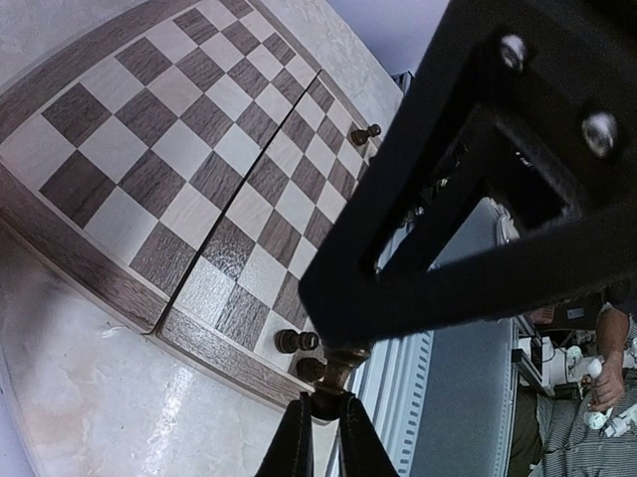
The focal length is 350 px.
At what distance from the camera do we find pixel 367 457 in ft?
0.208

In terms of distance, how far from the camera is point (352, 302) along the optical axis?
6.5cm

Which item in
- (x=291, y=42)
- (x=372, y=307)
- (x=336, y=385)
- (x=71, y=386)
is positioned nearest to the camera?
(x=372, y=307)

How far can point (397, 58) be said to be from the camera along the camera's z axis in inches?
22.18

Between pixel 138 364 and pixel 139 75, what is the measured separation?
6.75 inches

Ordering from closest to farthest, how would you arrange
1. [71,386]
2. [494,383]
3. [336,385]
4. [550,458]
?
1. [336,385]
2. [71,386]
3. [494,383]
4. [550,458]

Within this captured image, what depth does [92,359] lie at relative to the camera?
0.499ft

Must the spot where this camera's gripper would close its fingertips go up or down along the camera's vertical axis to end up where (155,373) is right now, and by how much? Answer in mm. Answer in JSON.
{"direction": "down", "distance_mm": 26}

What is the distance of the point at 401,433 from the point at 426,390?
69mm

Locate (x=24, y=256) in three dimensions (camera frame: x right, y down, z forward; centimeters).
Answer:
(-15.2, 0.9, 13.6)

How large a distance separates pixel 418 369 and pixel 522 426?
579 mm

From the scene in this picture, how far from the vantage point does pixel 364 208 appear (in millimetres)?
63

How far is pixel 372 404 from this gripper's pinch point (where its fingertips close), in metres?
0.240

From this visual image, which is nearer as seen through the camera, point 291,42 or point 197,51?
point 197,51

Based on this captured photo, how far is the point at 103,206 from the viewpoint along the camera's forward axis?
153mm

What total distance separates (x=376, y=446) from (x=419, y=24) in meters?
0.613

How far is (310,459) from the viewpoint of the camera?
7.0 centimetres

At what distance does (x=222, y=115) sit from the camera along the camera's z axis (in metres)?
0.222

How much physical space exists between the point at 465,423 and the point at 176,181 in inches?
19.24

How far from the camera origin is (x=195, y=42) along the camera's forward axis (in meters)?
0.216

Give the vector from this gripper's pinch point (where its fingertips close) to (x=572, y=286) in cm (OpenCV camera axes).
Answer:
(3.9, -4.3, -4.8)

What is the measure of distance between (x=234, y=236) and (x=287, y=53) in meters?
0.187

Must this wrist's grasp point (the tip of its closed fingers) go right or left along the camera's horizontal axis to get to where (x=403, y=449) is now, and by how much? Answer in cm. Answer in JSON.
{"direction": "right", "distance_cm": 8.7}

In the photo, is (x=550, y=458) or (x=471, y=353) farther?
(x=550, y=458)

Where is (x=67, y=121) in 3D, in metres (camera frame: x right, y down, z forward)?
(-0.132, -0.061, 0.144)

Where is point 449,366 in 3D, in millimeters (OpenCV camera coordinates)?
(173, 170, 427)

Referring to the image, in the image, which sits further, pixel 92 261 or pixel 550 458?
pixel 550 458
